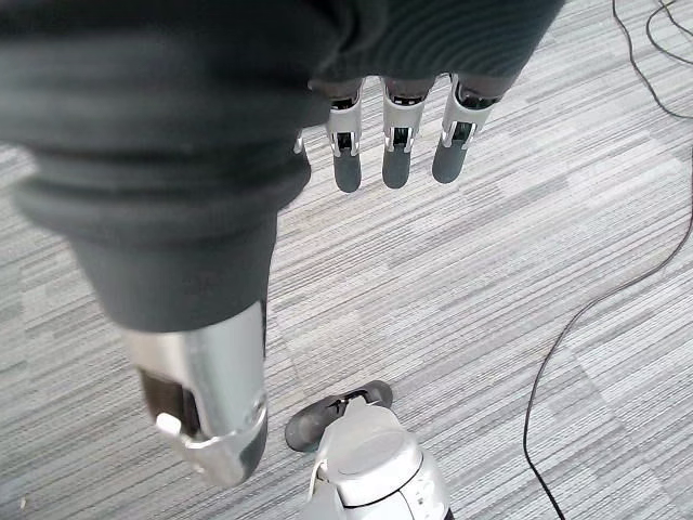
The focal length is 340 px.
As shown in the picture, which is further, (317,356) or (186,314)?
(317,356)

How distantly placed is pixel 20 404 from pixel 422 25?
2.535 ft

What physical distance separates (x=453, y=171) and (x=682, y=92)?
96.3 centimetres

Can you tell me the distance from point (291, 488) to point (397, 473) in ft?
1.106

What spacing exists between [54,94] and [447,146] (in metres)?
0.150

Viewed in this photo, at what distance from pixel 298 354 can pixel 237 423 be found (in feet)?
1.670

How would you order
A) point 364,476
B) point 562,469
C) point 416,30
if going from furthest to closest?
point 562,469
point 364,476
point 416,30

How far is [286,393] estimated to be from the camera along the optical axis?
22.19 inches

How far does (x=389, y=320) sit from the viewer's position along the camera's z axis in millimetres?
595

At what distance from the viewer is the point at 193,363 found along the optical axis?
0.072 m

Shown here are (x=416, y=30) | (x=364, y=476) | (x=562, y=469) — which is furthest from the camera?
(x=562, y=469)

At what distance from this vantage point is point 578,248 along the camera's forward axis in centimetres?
62.6

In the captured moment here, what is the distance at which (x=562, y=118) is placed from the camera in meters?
0.716

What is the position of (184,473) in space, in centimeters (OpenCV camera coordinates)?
(-22.4, 30.4, 53.0)

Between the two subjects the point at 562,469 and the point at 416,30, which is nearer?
the point at 416,30

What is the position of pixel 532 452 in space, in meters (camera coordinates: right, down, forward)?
(0.312, 0.271, 0.529)

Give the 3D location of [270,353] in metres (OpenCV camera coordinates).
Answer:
(-0.103, 0.132, 0.586)

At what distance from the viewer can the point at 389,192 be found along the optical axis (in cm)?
67.8

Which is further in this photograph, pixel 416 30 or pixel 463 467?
pixel 463 467

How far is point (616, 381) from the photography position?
554 mm

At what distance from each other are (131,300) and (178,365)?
0.017 metres

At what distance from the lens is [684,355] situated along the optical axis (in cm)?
56.1

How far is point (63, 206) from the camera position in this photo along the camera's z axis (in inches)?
2.15
